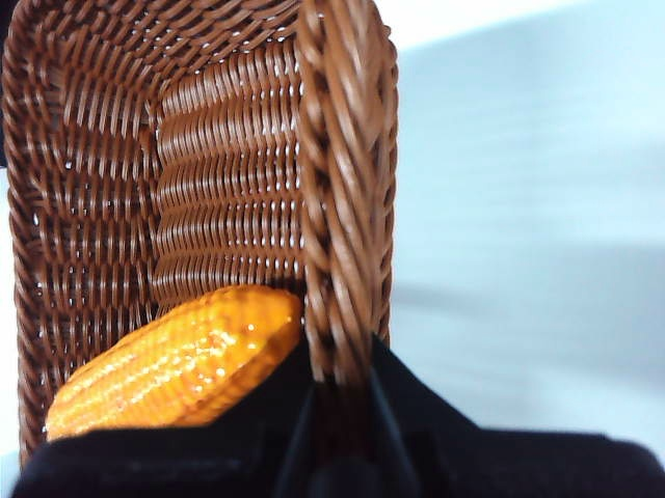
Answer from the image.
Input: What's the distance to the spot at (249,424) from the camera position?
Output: About 3.1 in.
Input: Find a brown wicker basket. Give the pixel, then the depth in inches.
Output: (208,186), 8.8 in
